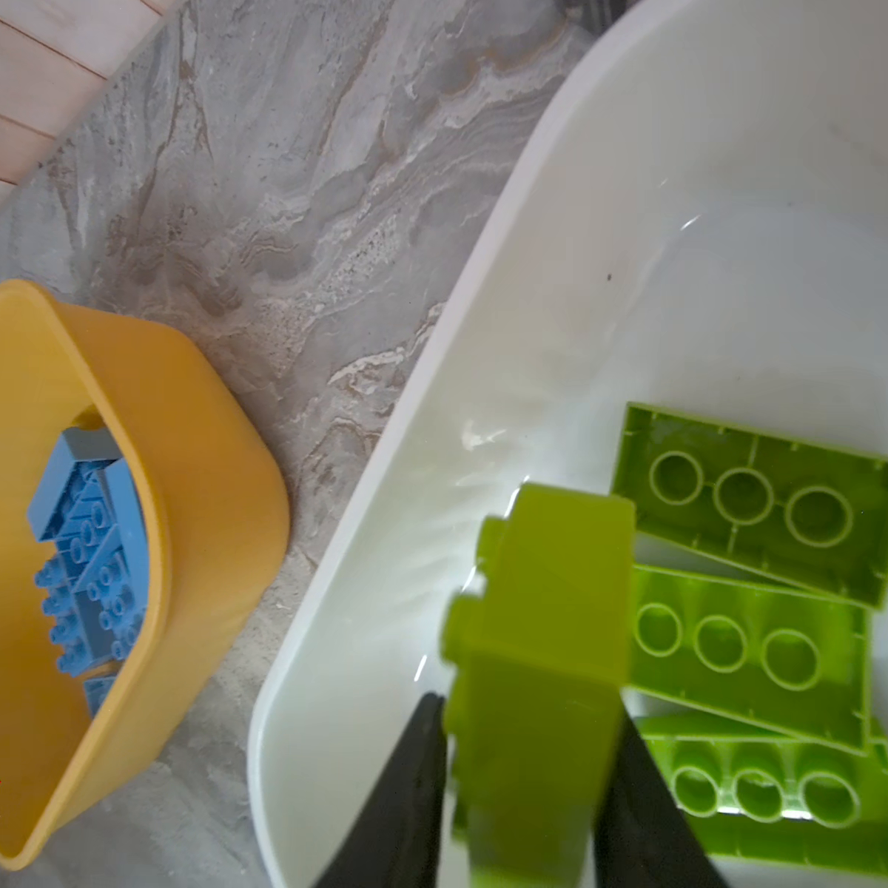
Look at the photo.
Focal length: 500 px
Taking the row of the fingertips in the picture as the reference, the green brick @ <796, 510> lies above it.
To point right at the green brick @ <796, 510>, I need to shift 6.8 centimetres to the right and 2.1 centimetres up.
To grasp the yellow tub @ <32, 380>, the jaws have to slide left.
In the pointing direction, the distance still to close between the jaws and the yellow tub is 16.6 centimetres.
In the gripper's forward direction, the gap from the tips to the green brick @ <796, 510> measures 3.3 centimetres.
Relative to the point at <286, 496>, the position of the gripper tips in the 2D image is lower.
